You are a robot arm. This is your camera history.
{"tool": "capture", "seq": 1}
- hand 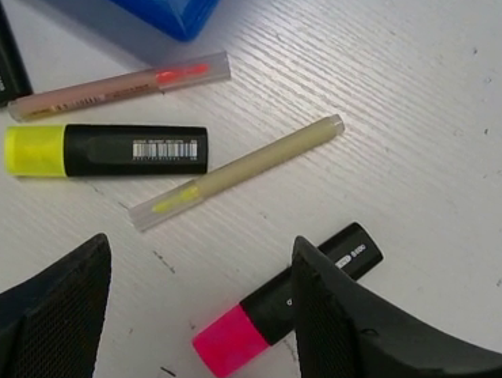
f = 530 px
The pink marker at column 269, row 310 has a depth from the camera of 10.5 inches.
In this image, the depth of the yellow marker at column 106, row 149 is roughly 10.5 inches.
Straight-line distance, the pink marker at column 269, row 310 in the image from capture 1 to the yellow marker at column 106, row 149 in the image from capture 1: 4.5 inches.
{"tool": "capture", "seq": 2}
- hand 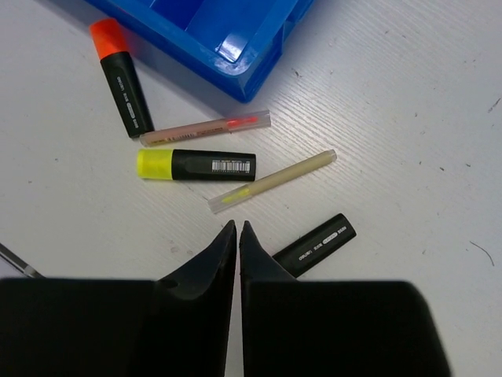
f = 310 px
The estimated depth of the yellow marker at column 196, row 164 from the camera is 10.5 inches.
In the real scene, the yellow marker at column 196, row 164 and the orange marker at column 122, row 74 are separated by 4.1 inches, point to point.
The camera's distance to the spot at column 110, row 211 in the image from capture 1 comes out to 11.1 inches.
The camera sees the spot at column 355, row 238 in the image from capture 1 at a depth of 10.6 inches.
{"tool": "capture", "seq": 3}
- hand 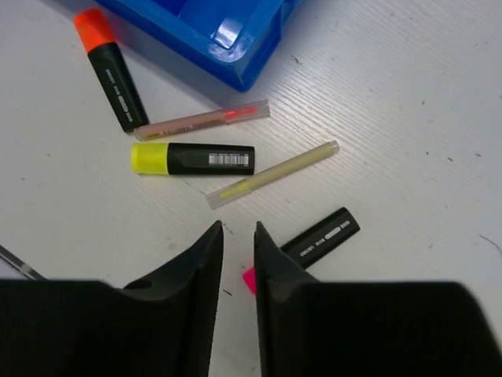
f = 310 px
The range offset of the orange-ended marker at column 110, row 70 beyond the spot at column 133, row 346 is 8.6 inches.
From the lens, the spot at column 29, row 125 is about 11.3 inches away.
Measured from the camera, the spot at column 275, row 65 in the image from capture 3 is 10.3 inches away.
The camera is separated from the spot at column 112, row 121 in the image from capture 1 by 11.0 inches.
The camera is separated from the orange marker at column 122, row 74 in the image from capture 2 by 10.8 inches.
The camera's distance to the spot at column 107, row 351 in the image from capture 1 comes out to 11.1 inches.
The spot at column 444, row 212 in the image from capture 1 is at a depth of 11.0 inches.
